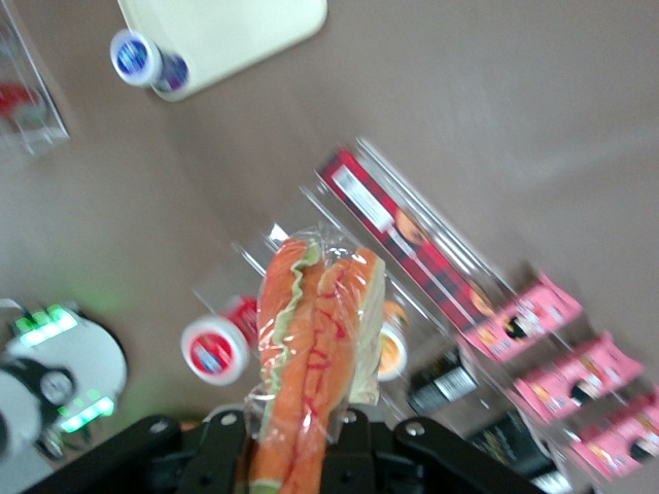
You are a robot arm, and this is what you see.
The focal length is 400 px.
Which lies at the greater depth: the surface at <478, 446> or the surface at <333, 339>? -> The surface at <333, 339>, I'd say.
Let me know the depth of the surface at <458, 409>. Roughly is fine. -> About 52 centimetres.
Distance between the surface at <458, 409> and the surface at <478, 446> please
Roughly is fine. -> About 47 centimetres.
camera to the surface at <545, 188> distance pls
Roughly is fine. -> The surface at <545, 188> sits about 48 centimetres away.
Estimate the camera's range to the surface at <259, 178>. Roughly is fine. -> Looks like 55 centimetres.
Give me the depth of the surface at <420, 149>. Roughly is fine. -> About 50 centimetres.
Checking: how far is the surface at <259, 178> from the surface at <333, 339>? Roughly is fine. -> I'd say 45 centimetres.
What is the distance between the camera and the surface at <505, 154>? Roughly is fine. -> About 48 centimetres.
